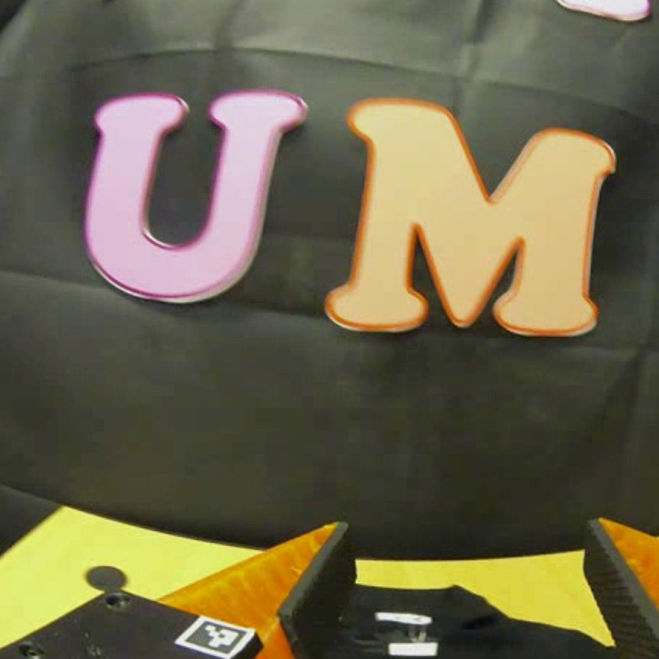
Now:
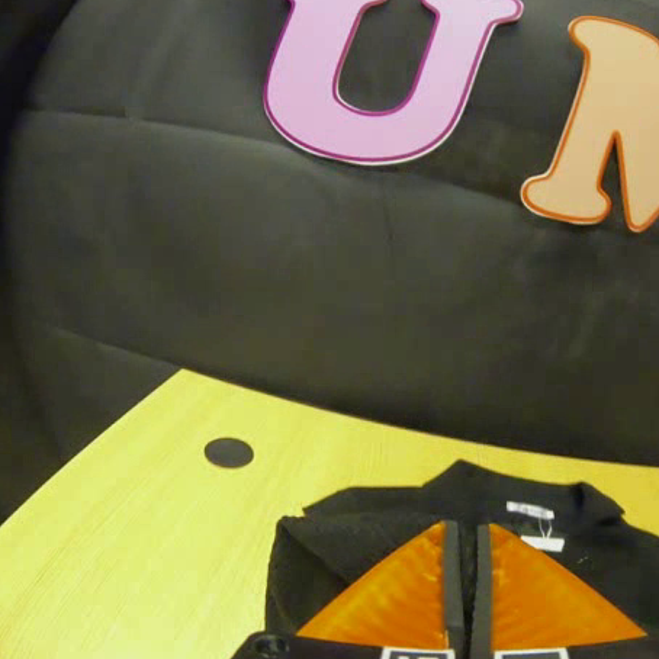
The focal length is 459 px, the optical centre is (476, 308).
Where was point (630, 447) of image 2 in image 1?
[523, 532]
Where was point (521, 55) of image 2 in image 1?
[311, 159]
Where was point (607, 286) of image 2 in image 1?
[448, 386]
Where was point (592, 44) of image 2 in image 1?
[375, 133]
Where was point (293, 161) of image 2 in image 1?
[119, 304]
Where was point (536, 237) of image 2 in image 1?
[358, 350]
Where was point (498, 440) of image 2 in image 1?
[375, 551]
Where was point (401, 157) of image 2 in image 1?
[208, 290]
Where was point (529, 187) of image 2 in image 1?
[334, 302]
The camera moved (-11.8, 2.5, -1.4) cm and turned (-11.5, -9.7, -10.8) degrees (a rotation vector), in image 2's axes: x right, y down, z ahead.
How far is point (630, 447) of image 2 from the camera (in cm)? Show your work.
Same point in image 1: (523, 532)
Lens distortion: too large to triangulate
Estimated depth ~ 61.5 cm
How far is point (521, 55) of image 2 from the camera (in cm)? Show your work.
Same point in image 1: (311, 159)
Lens distortion: too large to triangulate
Estimated depth ~ 47.6 cm
